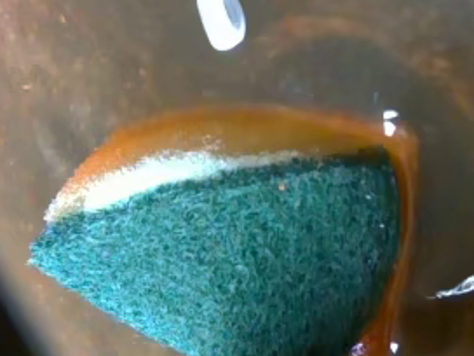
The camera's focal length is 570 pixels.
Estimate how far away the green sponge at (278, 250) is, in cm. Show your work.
Real size ≈ 4.1 cm
Endpoints: (180, 349), (381, 148)
Size in pixels = sqrt((381 - 180)^2 + (349 - 148)^2) = 284 px
Distance from the camera = focal length * real size / size in pixels = 570 * 4.1 / 284 = 8.2 cm
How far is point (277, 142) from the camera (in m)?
0.079
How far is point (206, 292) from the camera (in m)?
0.079
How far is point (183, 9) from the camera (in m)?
0.083
